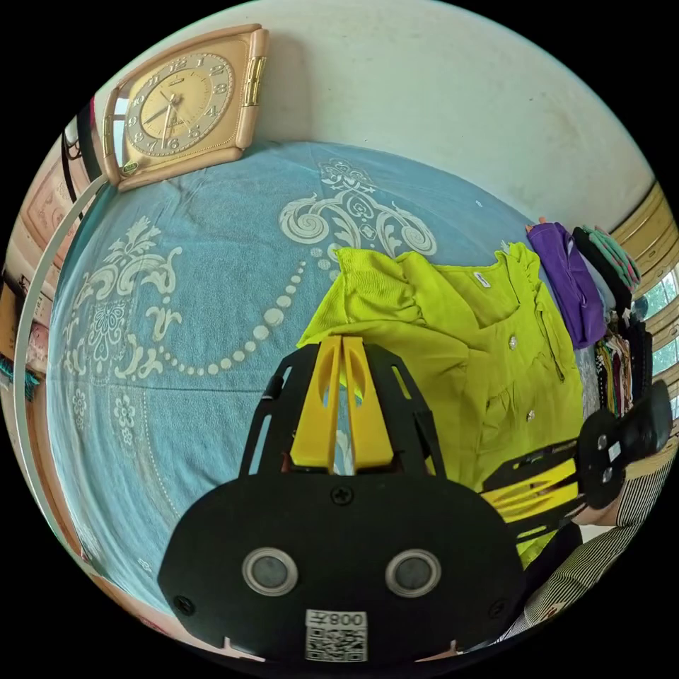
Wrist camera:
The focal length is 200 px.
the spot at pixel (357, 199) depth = 29.4 cm.
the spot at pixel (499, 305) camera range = 28.2 cm.
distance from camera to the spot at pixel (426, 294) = 22.2 cm.
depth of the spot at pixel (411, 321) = 21.5 cm.
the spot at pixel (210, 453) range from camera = 15.8 cm.
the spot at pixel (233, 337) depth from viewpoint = 19.6 cm.
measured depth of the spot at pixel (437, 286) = 22.5 cm.
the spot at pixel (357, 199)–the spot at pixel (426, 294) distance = 22.2 cm.
